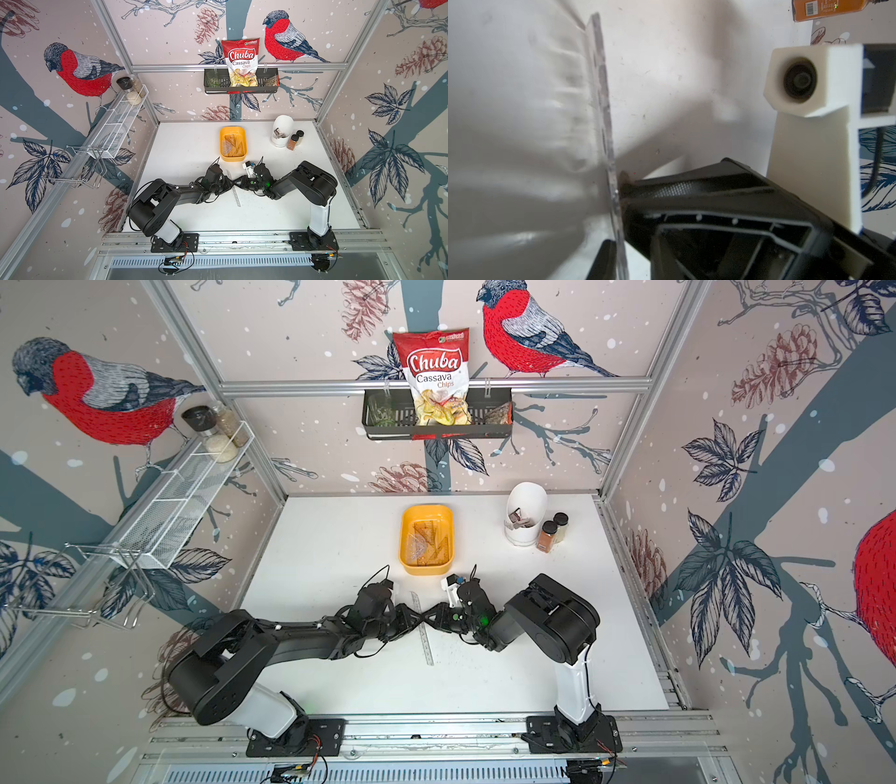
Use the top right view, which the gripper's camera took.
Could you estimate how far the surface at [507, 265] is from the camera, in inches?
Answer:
Roughly 2.8 inches from the viewpoint.
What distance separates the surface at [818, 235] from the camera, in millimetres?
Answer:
Around 103 millimetres.
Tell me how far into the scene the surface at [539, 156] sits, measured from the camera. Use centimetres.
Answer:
It's about 7.4 centimetres away.
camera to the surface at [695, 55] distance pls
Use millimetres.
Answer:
148 millimetres, roughly.
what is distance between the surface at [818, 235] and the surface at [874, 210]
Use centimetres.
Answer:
65.1 centimetres or so.
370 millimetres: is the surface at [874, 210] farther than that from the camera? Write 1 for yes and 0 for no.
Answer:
1
